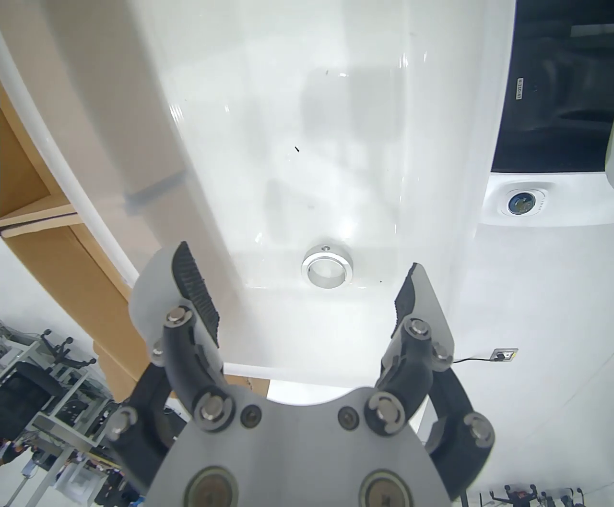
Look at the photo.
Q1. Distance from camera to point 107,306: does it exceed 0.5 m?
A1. Nope

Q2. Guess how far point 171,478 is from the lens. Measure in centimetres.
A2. That's 4.7 cm.

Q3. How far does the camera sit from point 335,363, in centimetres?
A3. It's about 32.6 cm away.

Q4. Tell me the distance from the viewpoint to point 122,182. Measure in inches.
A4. 5.6 in, roughly.

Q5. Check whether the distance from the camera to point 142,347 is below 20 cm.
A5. Nope

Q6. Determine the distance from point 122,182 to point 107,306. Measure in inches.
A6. ~11.3 in

